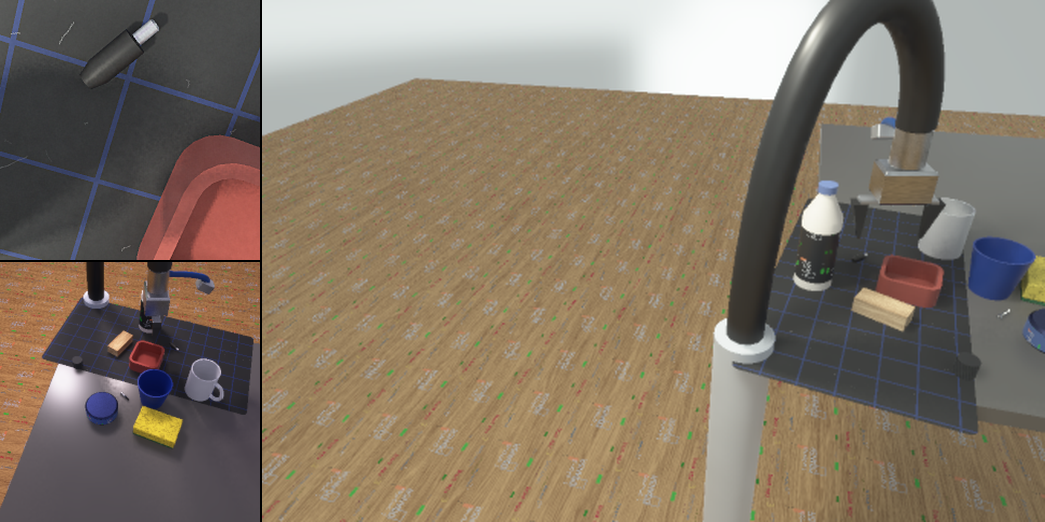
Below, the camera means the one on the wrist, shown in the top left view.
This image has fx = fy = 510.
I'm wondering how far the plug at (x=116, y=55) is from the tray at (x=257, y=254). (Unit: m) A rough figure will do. 0.12 m
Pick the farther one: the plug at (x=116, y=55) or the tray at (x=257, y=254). the tray
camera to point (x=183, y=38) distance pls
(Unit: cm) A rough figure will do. 22 cm
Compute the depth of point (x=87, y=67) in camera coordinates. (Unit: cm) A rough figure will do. 21 cm
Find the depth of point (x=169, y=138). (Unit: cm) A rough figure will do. 23 cm
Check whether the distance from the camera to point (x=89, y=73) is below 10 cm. nope
